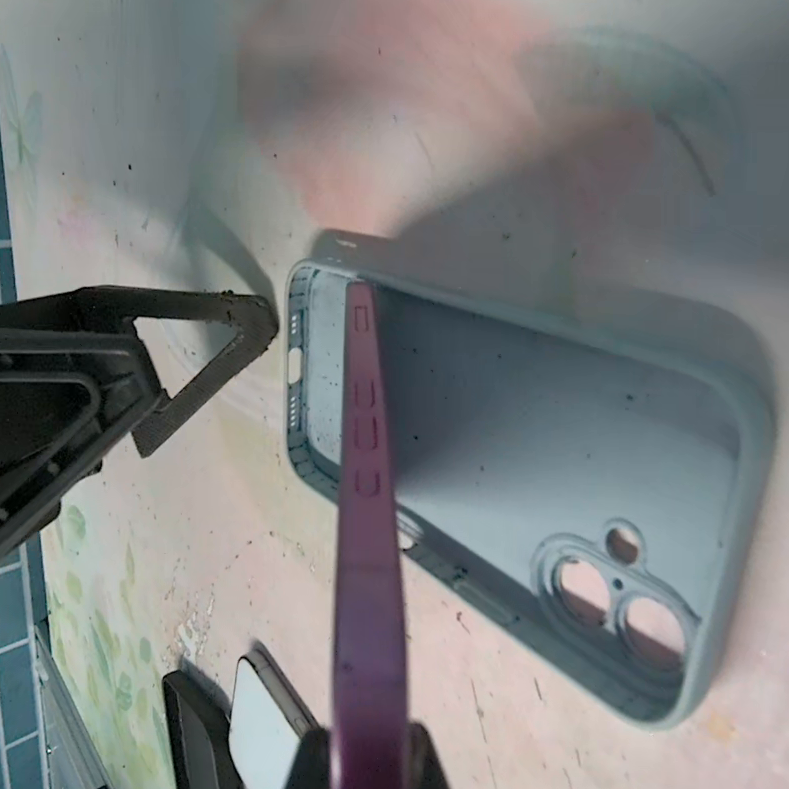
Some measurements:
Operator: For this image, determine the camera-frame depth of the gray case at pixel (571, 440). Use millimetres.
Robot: The depth is 160 mm.
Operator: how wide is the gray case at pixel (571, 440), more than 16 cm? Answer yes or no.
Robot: No
